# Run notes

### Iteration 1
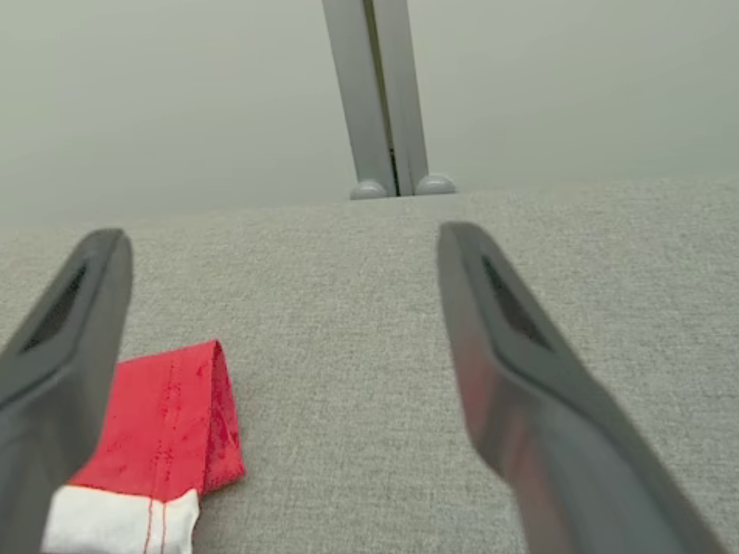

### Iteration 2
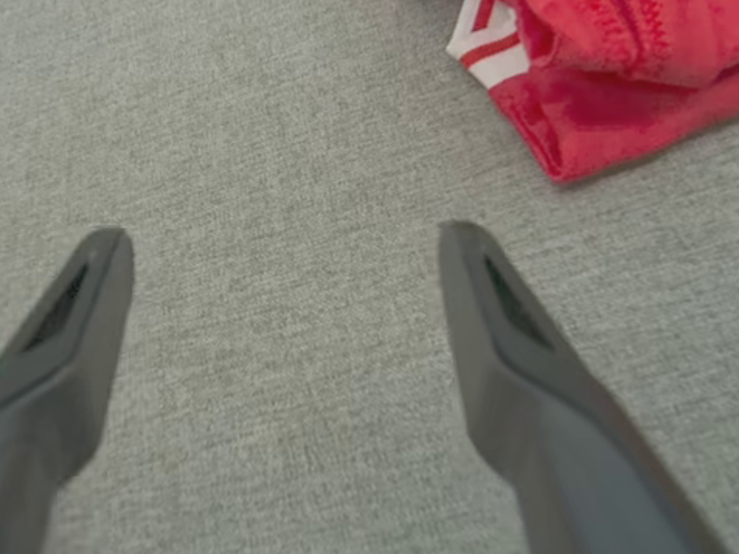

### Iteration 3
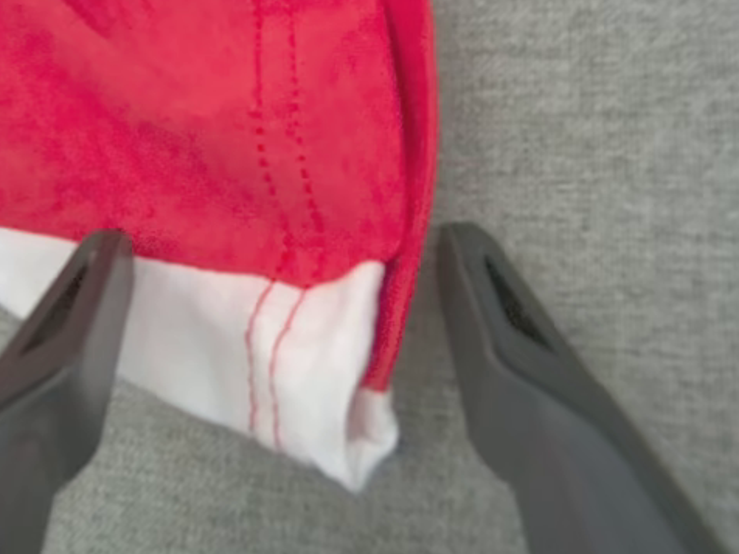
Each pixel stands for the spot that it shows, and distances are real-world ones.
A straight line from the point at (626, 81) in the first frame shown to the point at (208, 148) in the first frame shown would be forty-two centimetres long.

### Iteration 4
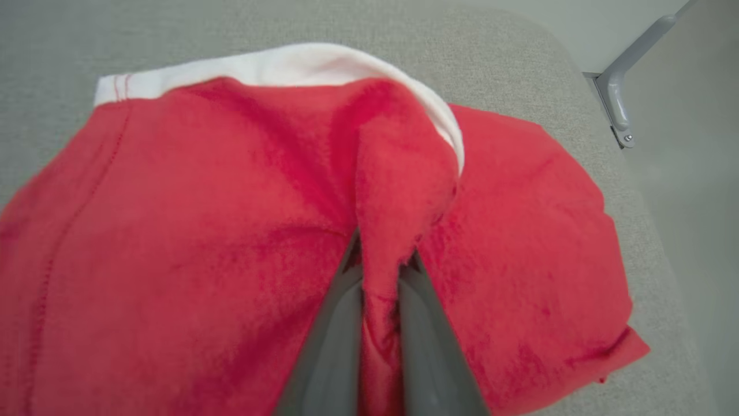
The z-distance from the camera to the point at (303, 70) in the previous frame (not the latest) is ten centimetres.

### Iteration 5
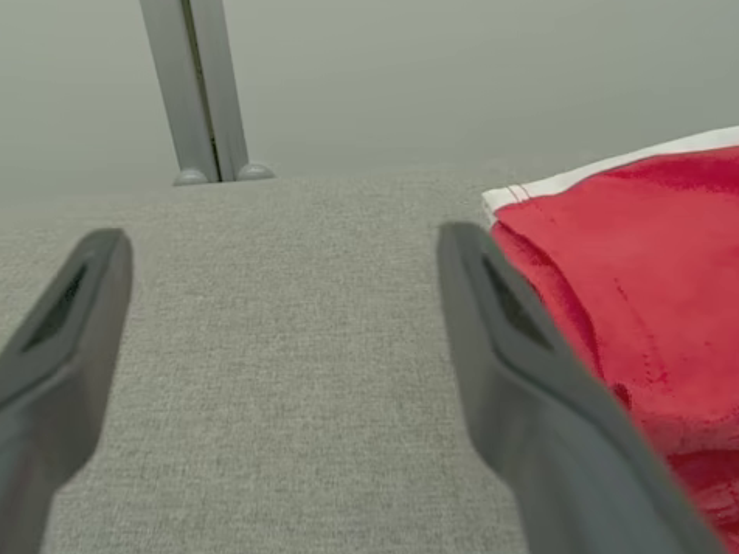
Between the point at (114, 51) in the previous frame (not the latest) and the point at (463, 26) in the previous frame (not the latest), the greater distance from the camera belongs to the point at (463, 26) in the previous frame (not the latest).
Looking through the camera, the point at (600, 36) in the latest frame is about seventy-one centimetres away.
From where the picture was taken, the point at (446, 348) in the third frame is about eleven centimetres away.
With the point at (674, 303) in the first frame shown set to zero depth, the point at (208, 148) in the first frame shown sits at forty-six centimetres.
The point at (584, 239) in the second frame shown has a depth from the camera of seventeen centimetres.
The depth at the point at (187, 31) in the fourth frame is twenty centimetres.
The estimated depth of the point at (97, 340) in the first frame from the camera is nine centimetres.
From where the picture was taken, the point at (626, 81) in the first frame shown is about seventy-one centimetres away.
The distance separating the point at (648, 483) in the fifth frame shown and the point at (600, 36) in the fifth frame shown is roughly seventy centimetres.
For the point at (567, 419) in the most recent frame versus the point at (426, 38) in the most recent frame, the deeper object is the point at (426, 38) in the most recent frame.
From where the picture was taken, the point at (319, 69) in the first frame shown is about seventy-five centimetres away.
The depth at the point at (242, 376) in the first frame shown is thirty-five centimetres.
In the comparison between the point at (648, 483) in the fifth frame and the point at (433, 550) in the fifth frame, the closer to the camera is the point at (648, 483) in the fifth frame.
